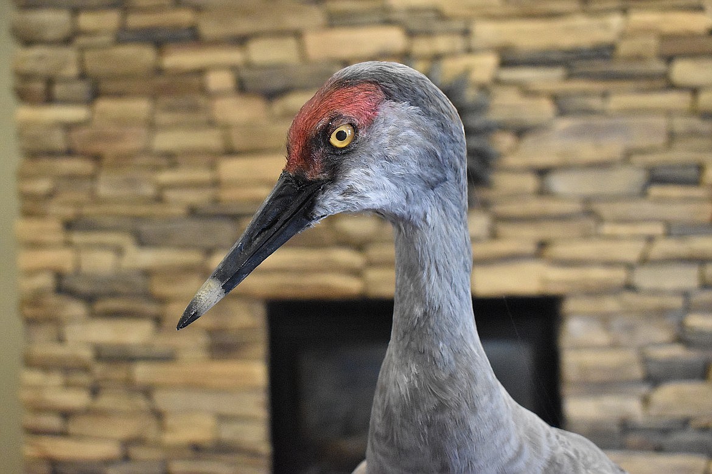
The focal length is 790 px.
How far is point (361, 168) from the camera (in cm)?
72.2
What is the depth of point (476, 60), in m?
1.813
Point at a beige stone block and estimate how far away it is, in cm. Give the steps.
Pixel: (548, 32)
Edge pixels: (473, 34), (622, 29)
Span in the image = sqrt((622 - 473)**2 + (34 - 29)**2) = 149 px
Actual span ~ 34.0 cm
Depth = focal length * actual span / span in the image = 790 * 34.0 / 149 = 180.3 cm
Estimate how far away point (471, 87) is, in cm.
181.0
